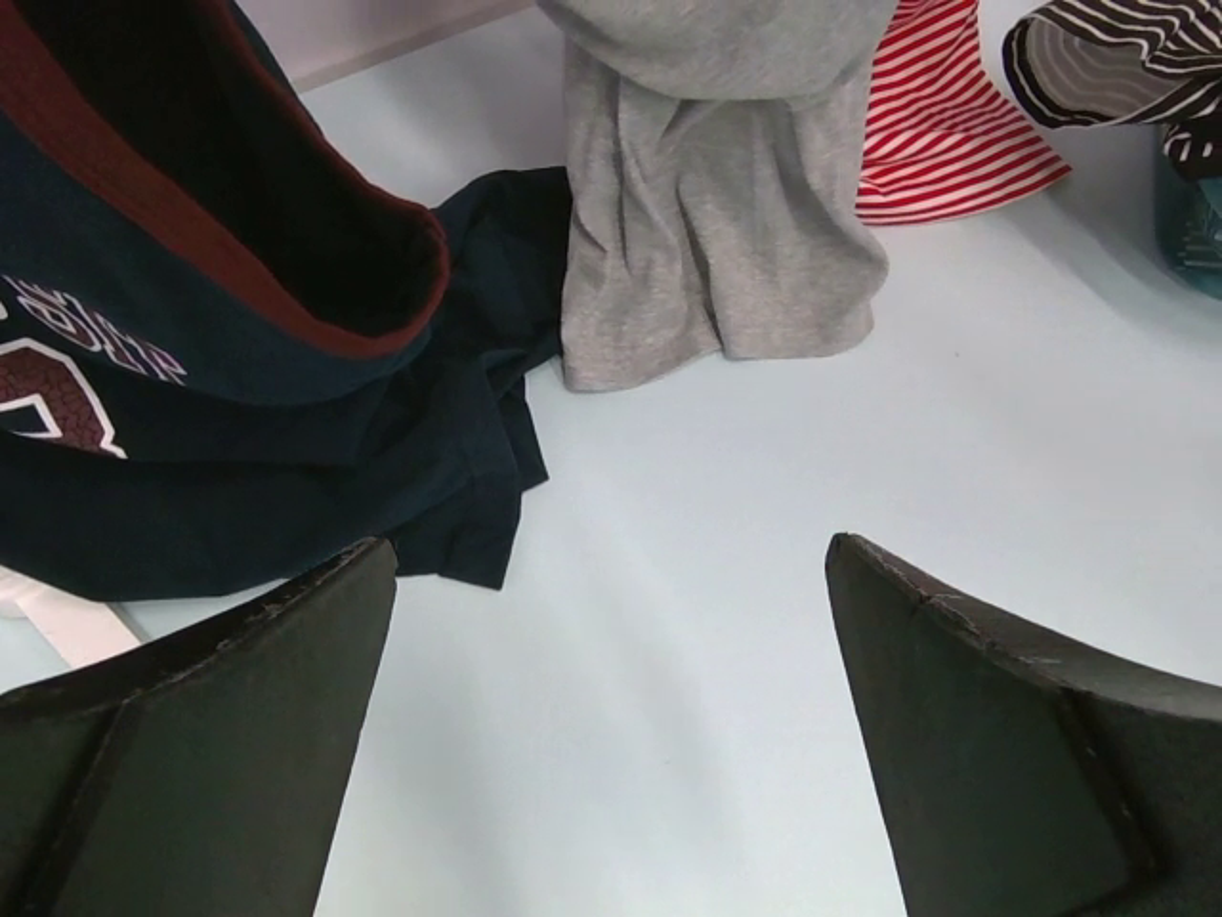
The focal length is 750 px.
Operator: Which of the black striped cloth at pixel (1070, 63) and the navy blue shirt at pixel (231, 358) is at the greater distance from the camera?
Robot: The black striped cloth.
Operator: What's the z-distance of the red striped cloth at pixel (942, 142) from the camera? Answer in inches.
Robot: ~18.1 inches.
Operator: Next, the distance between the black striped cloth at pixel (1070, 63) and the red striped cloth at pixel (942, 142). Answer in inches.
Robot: ~2.9 inches.
